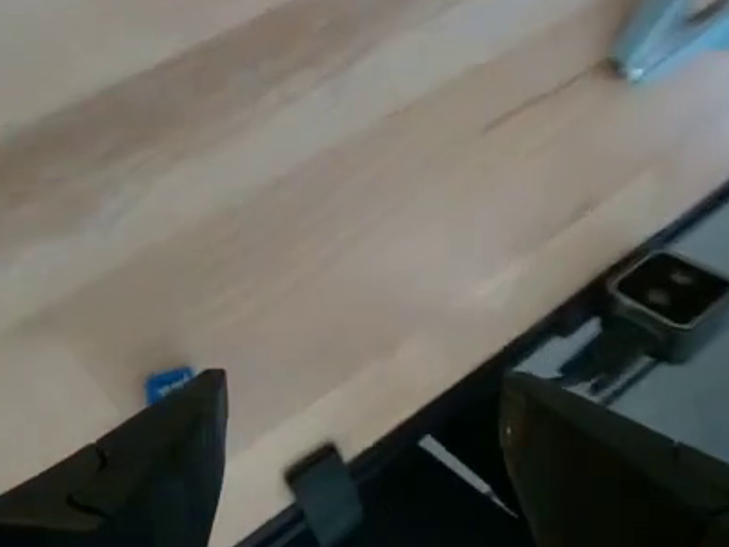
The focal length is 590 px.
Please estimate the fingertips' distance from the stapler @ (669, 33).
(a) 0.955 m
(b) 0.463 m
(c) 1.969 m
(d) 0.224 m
d
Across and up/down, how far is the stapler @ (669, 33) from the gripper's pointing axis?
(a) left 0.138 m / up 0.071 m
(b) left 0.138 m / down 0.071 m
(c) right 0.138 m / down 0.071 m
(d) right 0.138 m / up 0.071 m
d
